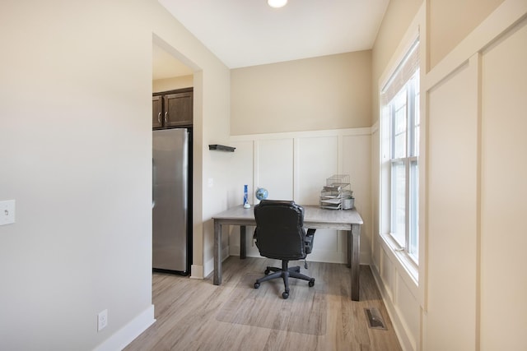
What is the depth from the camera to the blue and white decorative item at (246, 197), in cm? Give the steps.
Edges: (244, 184), (247, 208)
Actual span parallel to the image plane ≈ 33.6 cm
Apparent span = √((247 − 244)² + (208 − 184)²) = 24 px
Focal length ≈ 230 px
Depth = focal length × actual span / apparent span = 230 × 33.6 / 24 = 322.0 cm
